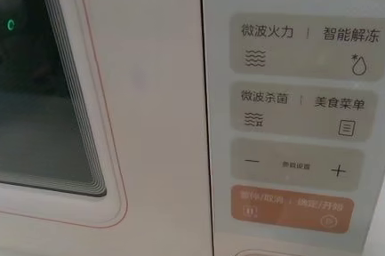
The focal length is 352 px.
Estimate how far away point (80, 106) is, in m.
0.169
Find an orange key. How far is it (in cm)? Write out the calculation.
Position in the image: (290, 208)
Opposite edges: (231, 202), (351, 216)
Apparent size = sqrt((351 - 231)^2 + (216 - 202)^2) = 121 px
True size: about 5.8 cm
Depth = focal length * true size / apparent size = 352 * 5.8 / 121 = 16.9 cm
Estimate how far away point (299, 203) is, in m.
0.166
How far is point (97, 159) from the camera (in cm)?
18.6
